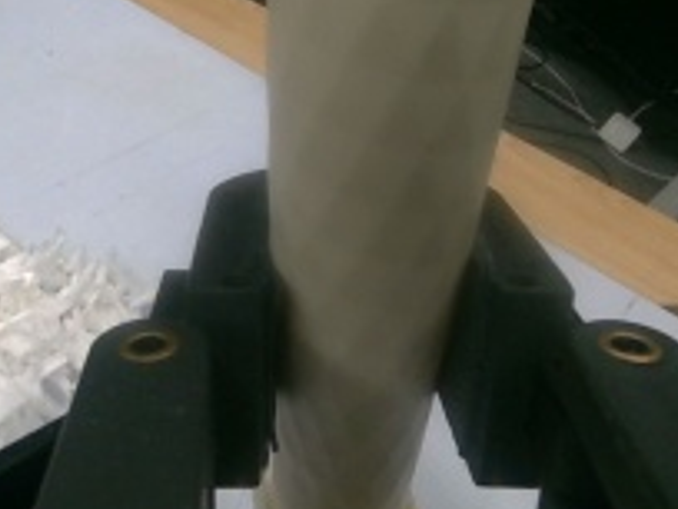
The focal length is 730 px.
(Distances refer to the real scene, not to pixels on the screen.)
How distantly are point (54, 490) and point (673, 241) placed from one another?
41.6 cm

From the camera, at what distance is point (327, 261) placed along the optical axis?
7.8cm

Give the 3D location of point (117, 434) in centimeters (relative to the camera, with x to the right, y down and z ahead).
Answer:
(-1.8, 1.5, 6.0)

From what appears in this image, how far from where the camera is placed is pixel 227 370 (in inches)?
3.09

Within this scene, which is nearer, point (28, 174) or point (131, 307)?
point (131, 307)

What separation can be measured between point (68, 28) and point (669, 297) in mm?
390

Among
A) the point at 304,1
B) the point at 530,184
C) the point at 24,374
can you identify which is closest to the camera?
the point at 304,1

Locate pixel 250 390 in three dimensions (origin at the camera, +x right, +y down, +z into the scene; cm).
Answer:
(-1.0, 1.5, 8.0)

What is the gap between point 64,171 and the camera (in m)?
0.355

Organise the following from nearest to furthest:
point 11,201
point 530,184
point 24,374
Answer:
1. point 24,374
2. point 11,201
3. point 530,184

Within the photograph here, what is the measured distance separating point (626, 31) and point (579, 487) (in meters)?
1.847

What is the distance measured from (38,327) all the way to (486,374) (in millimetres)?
245

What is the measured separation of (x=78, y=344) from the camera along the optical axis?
28.3 centimetres

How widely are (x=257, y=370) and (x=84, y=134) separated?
334mm

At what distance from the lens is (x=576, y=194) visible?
431mm

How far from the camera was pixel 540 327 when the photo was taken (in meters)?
0.080

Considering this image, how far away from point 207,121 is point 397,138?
0.350m

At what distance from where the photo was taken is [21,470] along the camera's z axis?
0.067 metres

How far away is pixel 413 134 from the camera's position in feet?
0.220

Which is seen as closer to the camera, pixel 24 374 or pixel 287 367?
pixel 287 367

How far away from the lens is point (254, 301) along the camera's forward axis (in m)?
0.077

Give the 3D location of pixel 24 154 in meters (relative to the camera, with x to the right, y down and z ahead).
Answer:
(-0.162, -0.051, 0.359)

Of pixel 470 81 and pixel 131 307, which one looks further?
pixel 131 307
